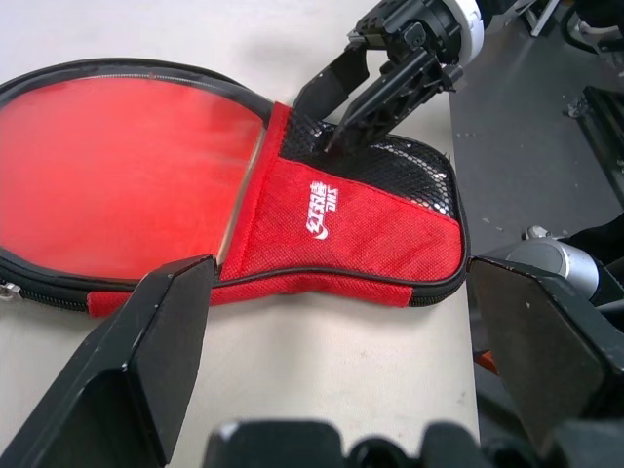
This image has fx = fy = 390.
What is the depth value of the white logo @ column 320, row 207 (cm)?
21.6 cm.
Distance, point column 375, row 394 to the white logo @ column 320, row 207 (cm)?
10.2 cm.
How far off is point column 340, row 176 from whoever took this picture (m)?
0.235 m.
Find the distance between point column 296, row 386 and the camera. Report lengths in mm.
185 mm.
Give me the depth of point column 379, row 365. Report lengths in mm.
199 mm.
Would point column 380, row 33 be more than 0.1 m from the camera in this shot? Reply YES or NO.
YES.
